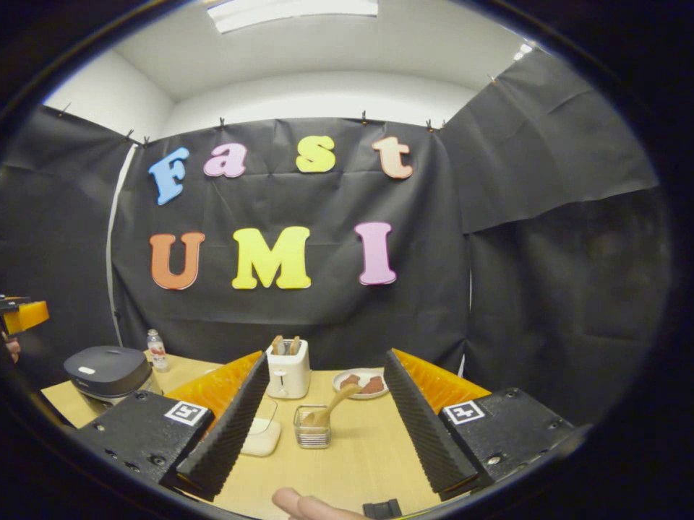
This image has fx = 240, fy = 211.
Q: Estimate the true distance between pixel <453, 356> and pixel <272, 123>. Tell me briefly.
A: Approximately 67.7 inches.
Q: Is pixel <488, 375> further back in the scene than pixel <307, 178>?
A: no
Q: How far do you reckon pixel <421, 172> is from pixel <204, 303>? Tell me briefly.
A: Looks like 50.7 inches.
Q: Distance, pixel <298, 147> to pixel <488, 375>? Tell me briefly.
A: roughly 61.8 inches
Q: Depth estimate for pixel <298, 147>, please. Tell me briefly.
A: 42.9 inches from the camera.
